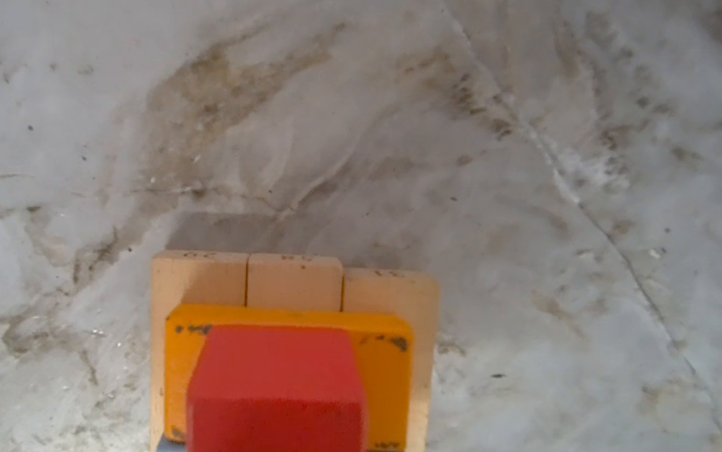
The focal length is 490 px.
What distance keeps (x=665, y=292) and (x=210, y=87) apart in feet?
0.452

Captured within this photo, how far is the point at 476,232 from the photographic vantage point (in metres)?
0.144

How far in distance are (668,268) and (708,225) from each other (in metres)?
0.015

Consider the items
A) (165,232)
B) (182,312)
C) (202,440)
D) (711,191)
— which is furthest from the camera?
(711,191)

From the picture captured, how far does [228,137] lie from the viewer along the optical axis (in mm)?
131

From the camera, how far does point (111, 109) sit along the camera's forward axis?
126 mm

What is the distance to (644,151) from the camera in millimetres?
150

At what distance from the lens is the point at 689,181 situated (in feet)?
0.499

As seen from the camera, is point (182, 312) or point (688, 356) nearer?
point (182, 312)

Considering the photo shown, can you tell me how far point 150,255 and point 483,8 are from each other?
4.29 inches

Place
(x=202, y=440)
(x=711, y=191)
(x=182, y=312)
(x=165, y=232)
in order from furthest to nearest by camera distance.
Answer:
1. (x=711, y=191)
2. (x=165, y=232)
3. (x=182, y=312)
4. (x=202, y=440)

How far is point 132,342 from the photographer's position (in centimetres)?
13.1

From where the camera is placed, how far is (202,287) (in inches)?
4.69

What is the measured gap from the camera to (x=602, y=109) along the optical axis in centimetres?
14.7

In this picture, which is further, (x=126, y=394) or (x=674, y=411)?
(x=674, y=411)

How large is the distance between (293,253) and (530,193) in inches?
2.64

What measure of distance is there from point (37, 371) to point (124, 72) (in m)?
0.085

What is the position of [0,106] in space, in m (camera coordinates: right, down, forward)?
(-0.099, -0.031, 0.121)

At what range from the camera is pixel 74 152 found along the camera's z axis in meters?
0.125

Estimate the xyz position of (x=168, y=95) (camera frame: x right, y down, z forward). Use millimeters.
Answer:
(-53, -33, 128)

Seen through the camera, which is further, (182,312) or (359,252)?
(359,252)

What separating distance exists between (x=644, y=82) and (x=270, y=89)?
9.9cm

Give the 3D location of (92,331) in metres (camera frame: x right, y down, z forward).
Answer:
(-0.078, 0.029, 0.129)
